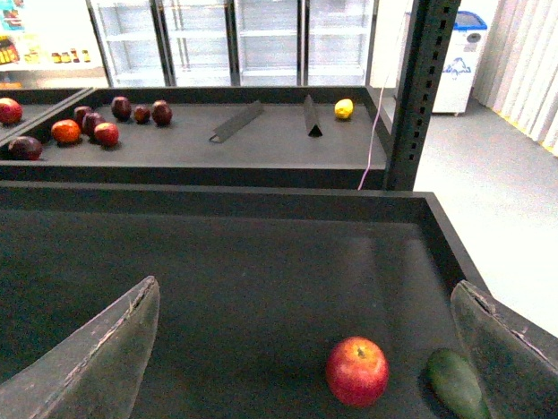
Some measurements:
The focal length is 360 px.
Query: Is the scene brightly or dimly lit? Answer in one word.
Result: Brightly
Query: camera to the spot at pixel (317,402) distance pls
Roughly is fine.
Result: about 47cm
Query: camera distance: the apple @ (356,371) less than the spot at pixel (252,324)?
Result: yes
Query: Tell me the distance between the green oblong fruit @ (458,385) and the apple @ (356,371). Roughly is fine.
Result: about 13cm
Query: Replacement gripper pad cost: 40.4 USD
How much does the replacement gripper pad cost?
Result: 40.4 USD
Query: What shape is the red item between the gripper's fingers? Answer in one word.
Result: Round
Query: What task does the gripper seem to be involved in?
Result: Picking up or sorting produce
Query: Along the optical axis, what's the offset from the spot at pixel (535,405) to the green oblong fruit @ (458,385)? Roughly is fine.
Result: about 37cm
